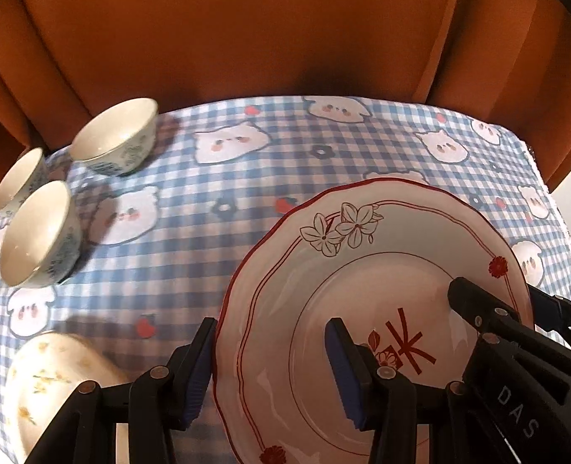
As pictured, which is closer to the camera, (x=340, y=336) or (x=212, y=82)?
(x=340, y=336)

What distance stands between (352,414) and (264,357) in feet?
0.17

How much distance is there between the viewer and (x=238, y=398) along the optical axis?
3.69 inches

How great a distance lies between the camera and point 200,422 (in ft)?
0.51

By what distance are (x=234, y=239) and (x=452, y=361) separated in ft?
0.69

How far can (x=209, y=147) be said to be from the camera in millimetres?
316

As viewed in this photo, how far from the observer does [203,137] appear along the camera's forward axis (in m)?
0.33

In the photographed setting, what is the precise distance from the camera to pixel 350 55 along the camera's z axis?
1.060 feet

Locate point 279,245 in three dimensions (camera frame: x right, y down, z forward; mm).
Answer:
(-3, 6, 121)

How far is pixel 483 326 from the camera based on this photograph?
9.0 cm

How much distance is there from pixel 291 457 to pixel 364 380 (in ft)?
0.20

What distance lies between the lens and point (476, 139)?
379 mm

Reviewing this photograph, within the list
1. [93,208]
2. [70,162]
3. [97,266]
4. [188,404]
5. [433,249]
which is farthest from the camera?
[70,162]

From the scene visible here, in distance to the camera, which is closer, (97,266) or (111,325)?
(111,325)

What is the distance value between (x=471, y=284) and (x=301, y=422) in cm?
11.7

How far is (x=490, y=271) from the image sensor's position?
0.11 meters

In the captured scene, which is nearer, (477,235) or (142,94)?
(477,235)

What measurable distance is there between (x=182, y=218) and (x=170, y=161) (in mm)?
102

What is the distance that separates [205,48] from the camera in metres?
0.29

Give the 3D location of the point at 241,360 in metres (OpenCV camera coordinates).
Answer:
(-0.019, 0.056, 0.102)

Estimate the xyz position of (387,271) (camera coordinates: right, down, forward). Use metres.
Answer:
(0.057, 0.021, 0.135)

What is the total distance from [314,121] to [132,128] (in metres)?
0.26

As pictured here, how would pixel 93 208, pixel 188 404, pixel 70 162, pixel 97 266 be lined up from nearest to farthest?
1. pixel 188 404
2. pixel 97 266
3. pixel 93 208
4. pixel 70 162
